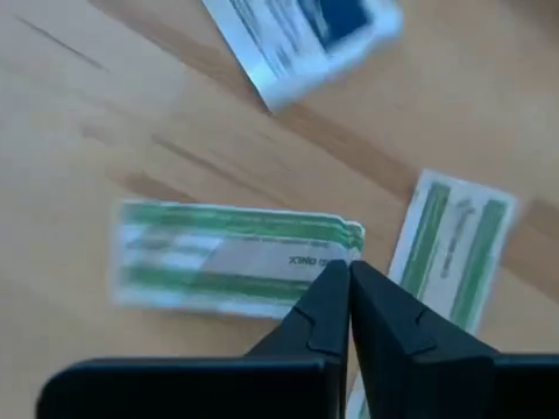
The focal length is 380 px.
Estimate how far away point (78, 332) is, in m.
0.124
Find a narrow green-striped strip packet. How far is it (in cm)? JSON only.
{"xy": [228, 256], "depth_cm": 12.4}
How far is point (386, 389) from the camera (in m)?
0.070
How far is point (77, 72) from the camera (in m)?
0.119
